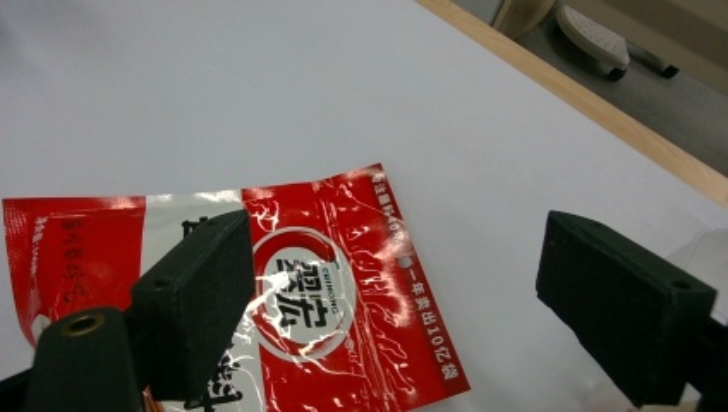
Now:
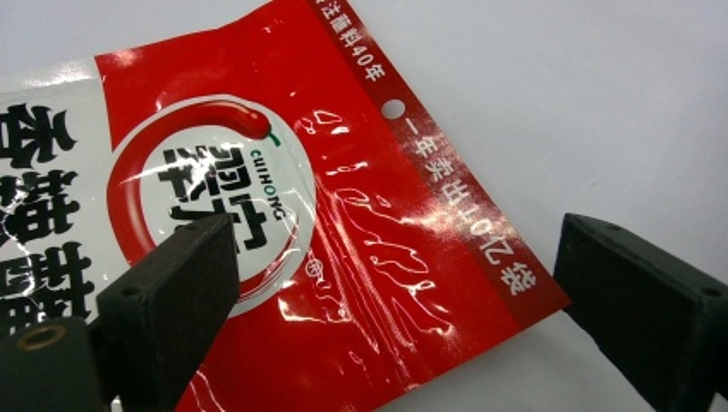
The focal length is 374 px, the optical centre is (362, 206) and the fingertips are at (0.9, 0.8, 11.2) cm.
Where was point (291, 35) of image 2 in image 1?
[354, 198]
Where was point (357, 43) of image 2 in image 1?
[391, 215]
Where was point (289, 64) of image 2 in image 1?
[350, 217]
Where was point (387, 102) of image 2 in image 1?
[402, 257]
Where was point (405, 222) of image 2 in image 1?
[399, 328]
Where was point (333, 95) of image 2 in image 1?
[373, 244]
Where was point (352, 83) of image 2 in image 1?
[384, 239]
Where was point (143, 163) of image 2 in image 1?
[264, 265]
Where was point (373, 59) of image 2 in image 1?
[398, 227]
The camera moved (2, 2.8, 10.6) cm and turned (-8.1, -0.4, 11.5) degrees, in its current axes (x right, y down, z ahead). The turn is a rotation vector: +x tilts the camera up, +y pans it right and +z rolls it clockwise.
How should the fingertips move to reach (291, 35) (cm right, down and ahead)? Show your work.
Same point in image 1: (354, 198)
Lens distortion: small
Without the rotation = (354, 198) rotated by (8.1, 0.4, -11.5) degrees = (350, 146)
Shift in y = 146 - 35 = 111 px
Pixels from centre = 146 - 206 = -60 px
Depth = (focal length × move down - pixels from centre × move ahead) / shift = (374 × 2.8 - (-60) × 10.6) / 111 = (1047.2 - (-636)) / 111 = 1683.2 / 111 = 15.2 cm
Right of the camera = (x - centre x) × depth / focal length = (291 - 362) × 15.2 / 374 = -2.9 cm
Down from the camera = (y - centre y) × depth / focal length = (35 - 206) × 15.2 / 374 = -6.9 cm
From the fingertips = (right, down, depth) - fingertips = (-2.9, -6.9, 15.2) - (0.9, 0.8, 11.2) = (-3.8, -7.7, 4.0) cm
Between the fingers? no
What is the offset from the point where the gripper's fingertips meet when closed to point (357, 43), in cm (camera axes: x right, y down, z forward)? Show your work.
Same point in image 1: (391, 215)
Lens distortion: small
Without the rotation = (391, 215) rotated by (8.1, 0.4, -11.5) degrees = (390, 156)
Shift in y = 156 - 43 = 113 px
Pixels from centre = 156 - 206 = -50 px
Depth = (focal length × move down - pixels from centre × move ahead) / shift = (374 × 2.8 - (-50) × 10.6) / 113 = (1047.2 - (-530)) / 113 = 1577.2 / 113 = 14.0 cm
Right of the camera = (x - centre x) × depth / focal length = (357 - 362) × 14.0 / 374 = -0.2 cm
Down from the camera = (y - centre y) × depth / focal length = (43 - 206) × 14.0 / 374 = -6.1 cm
From the fingertips = (right, down, depth) - fingertips = (-0.2, -6.1, 14.0) - (0.9, 0.8, 11.2) = (-1.1, -6.9, 2.8) cm
Between the fingers? no
